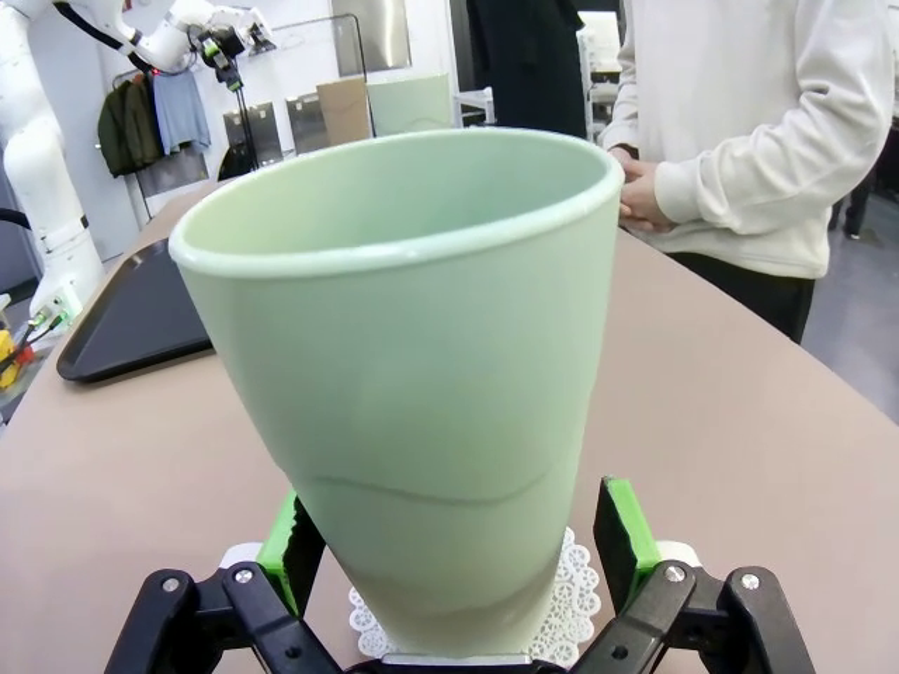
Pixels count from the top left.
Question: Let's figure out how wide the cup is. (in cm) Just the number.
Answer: 6.2

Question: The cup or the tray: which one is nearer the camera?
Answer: cup

